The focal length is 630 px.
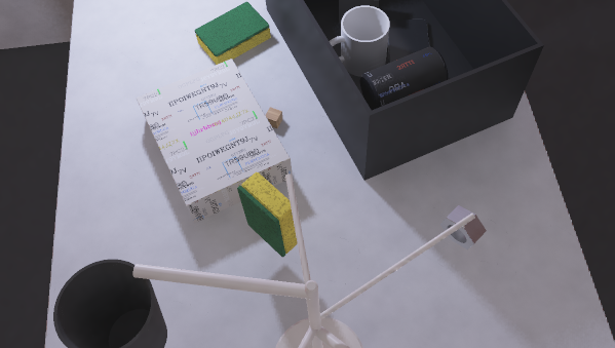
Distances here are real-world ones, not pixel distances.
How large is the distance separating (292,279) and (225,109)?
27.2 cm

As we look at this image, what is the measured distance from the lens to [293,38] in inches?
39.65

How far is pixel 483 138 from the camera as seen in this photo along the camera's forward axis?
37.87 inches

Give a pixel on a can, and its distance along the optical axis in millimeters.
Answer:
(402,77), 934 millimeters

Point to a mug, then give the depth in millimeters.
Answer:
(363,29), 1030 millimeters

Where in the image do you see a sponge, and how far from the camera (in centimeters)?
(268,213), 74.2 centimeters

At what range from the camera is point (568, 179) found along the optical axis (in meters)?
1.669

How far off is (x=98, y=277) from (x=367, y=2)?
0.647 m

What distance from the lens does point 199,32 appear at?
1.046 m

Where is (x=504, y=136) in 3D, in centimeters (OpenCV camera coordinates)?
(30.4, -5.9, 96.2)

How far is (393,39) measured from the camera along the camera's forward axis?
1.050m

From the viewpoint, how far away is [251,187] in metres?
0.760

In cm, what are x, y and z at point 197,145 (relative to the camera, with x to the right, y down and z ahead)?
(-15.8, -4.1, 90.8)

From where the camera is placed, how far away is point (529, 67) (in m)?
0.863

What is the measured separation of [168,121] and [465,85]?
0.427 metres

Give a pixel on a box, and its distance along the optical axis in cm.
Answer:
(214, 138), 91.3 cm

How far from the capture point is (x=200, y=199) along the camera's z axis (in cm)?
86.6

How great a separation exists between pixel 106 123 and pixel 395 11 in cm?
52.1
